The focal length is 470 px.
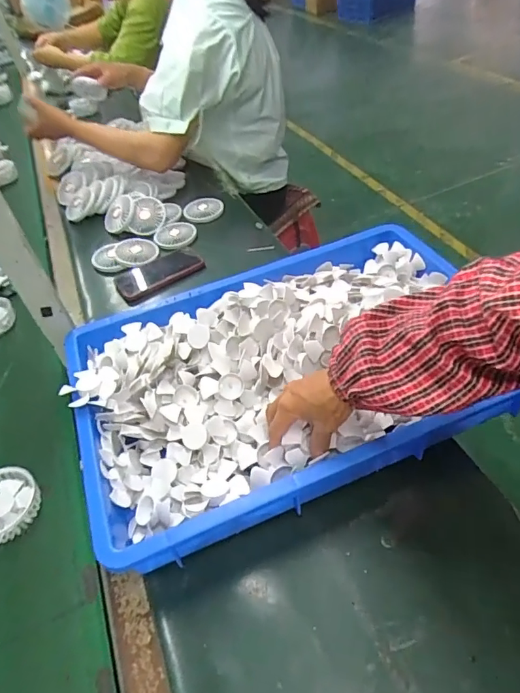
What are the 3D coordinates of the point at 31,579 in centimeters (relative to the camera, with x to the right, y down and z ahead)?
(-25.0, 25.4, 51.7)

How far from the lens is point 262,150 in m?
1.20

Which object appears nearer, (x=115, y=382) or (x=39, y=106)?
(x=115, y=382)

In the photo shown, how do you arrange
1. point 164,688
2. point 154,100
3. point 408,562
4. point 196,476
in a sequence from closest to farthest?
point 164,688 → point 408,562 → point 196,476 → point 154,100

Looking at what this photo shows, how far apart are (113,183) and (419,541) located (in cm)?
95.7

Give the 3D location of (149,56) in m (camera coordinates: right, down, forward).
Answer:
(-0.337, -0.890, 1.452)

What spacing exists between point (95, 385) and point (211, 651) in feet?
1.06

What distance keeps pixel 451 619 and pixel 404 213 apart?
1.96 meters

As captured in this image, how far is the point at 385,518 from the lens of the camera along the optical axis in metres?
0.53

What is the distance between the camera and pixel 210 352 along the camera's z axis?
1.907ft

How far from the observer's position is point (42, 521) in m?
0.56

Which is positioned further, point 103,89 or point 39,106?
point 103,89

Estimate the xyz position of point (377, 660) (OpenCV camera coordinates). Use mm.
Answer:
(109, 290, 437)

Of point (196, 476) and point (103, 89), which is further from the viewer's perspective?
point (103, 89)

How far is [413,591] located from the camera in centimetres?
47.5

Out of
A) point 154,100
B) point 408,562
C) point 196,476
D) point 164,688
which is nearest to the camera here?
point 164,688

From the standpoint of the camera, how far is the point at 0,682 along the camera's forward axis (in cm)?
45.0

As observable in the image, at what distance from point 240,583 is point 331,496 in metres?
0.14

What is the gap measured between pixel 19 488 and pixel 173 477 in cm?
19.6

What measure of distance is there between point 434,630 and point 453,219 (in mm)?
1892

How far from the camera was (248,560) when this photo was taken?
0.51m

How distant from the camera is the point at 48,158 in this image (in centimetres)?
122.5

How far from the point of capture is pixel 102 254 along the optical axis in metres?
0.92
